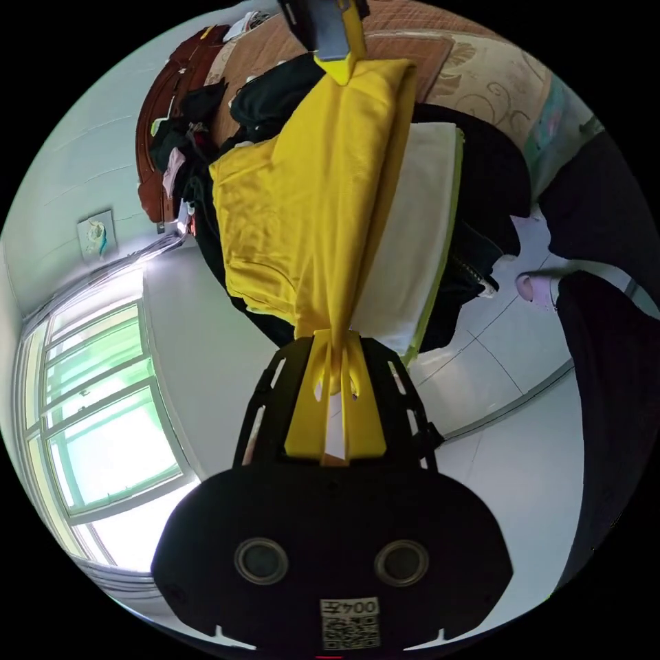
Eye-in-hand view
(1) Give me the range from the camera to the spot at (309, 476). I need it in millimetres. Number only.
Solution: 49
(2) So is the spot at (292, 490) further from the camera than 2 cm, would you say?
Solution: yes
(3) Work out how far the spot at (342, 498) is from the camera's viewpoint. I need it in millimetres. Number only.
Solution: 43
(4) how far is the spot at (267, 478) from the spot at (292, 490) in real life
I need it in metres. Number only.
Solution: 0.009
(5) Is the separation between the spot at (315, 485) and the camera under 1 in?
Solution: no
